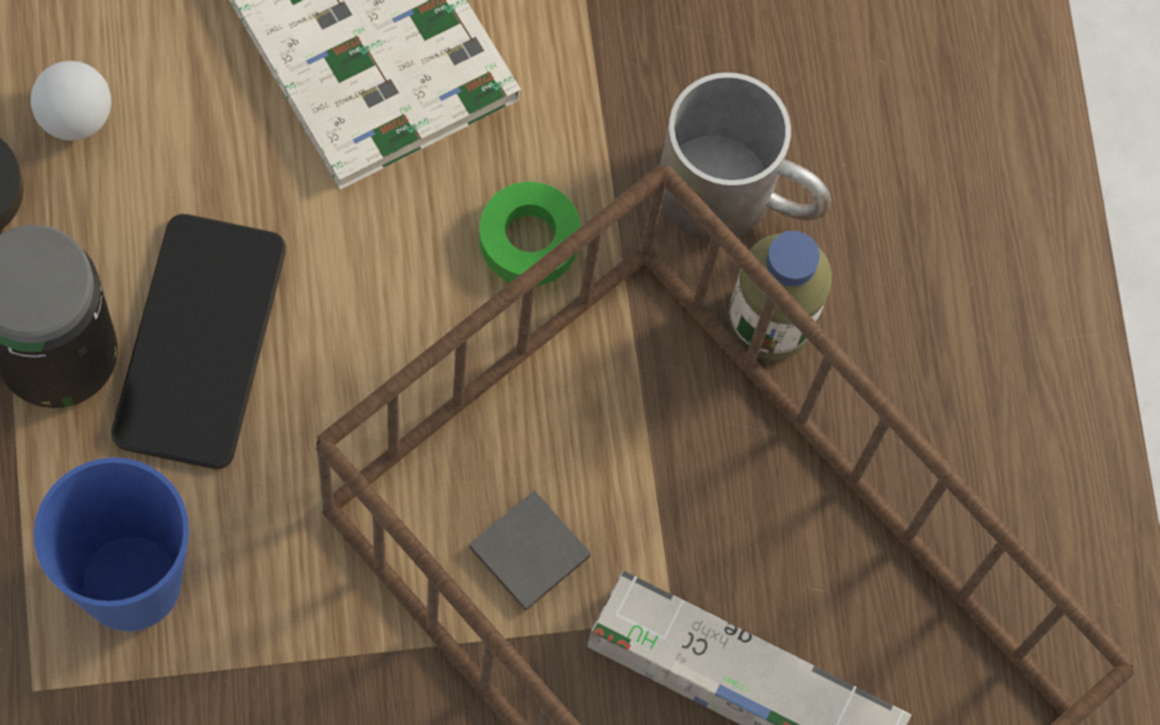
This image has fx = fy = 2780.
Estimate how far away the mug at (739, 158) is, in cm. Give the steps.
Actual size ≈ 7.2 cm
Edges: (689, 185), (789, 133)
Size in the image = √((789 − 689)² + (185 − 133)²) = 113 px
Distance = focal length × actual size ÷ size in the image = 2780 × 7.2 ÷ 113 = 177.1 cm
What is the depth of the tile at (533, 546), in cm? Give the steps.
Actual size ≈ 5.2 cm
Edges: (497, 578), (562, 521)
Size in the image = √((562 − 497)² + (578 − 521)²) = 86 px
Distance = focal length × actual size ÷ size in the image = 2780 × 5.2 ÷ 86 = 168.1 cm
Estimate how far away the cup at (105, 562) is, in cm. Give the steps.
Actual size ≈ 9.5 cm
Edges: (97, 620), (122, 458)
Size in the image = √((122 − 97)² + (620 − 458)²) = 164 px
Distance = focal length × actual size ÷ size in the image = 2780 × 9.5 ÷ 164 = 161.0 cm
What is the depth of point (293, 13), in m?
1.76
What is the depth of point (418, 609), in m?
1.65
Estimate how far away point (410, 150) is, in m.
1.75
